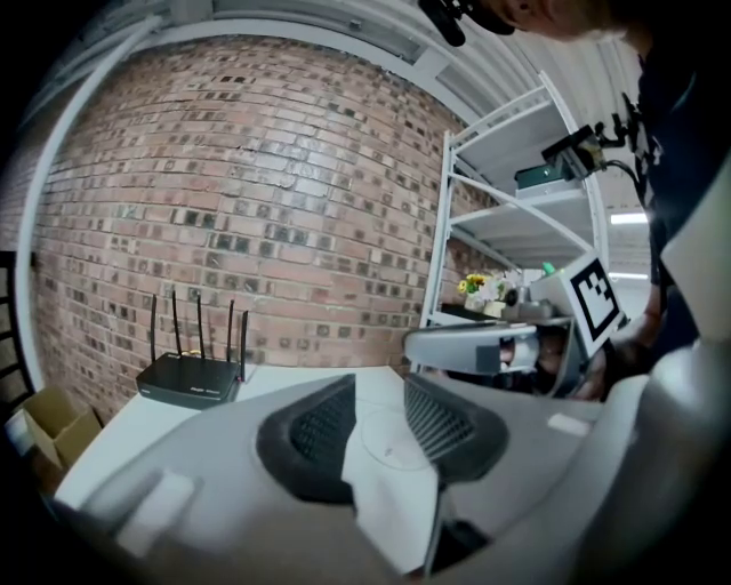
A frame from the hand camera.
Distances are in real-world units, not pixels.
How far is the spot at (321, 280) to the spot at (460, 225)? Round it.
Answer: 25 in
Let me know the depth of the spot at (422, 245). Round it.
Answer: 28 in
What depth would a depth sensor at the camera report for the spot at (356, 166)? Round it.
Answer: 22 in
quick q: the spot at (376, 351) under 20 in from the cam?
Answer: nope
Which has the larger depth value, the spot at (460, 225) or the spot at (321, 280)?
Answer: the spot at (460, 225)
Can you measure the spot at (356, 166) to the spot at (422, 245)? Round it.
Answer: 16 in
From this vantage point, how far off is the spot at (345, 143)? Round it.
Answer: 21 in
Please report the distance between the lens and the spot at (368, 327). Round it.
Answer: 26 in
